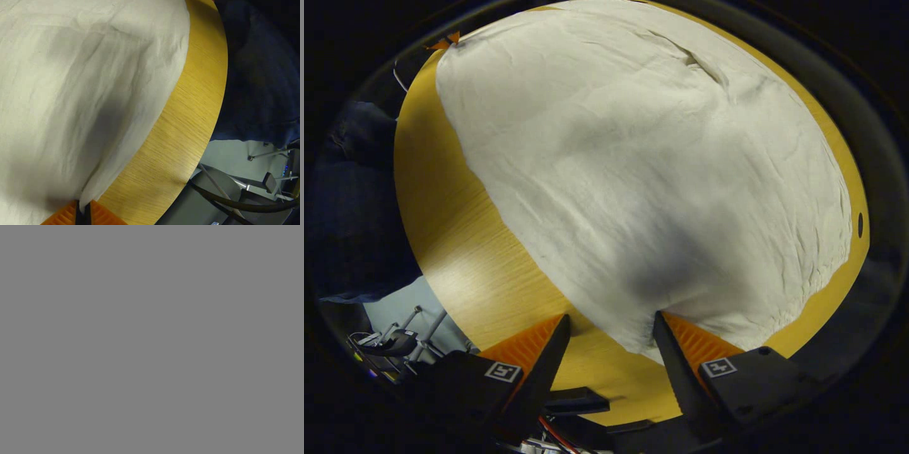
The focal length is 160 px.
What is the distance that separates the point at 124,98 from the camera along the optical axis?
4.95 inches

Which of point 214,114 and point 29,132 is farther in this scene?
point 214,114

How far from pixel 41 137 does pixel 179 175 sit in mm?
128

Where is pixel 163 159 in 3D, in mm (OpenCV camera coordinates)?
(14, 44, 133)

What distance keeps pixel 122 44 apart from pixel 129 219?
186 mm

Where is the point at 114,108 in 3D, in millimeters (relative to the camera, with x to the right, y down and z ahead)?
(-28, -4, 122)

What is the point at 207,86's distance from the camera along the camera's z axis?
0.535 ft

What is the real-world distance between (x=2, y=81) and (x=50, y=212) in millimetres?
143

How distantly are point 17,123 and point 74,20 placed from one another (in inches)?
5.09

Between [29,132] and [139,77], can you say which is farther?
[139,77]

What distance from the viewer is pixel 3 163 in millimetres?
78

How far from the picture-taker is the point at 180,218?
15.20 inches

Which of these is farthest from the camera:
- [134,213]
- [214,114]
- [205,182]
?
[205,182]

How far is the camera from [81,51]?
119mm

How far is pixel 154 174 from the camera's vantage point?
0.419ft

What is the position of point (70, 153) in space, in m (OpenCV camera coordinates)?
(-0.060, 0.035, 0.104)

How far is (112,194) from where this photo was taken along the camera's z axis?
112 mm

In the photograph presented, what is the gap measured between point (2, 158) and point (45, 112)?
6.0 centimetres

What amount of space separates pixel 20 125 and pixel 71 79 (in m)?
0.060

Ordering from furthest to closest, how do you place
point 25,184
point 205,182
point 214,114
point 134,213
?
point 205,182
point 214,114
point 134,213
point 25,184

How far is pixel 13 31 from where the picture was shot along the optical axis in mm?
98

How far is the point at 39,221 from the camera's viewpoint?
0.268ft
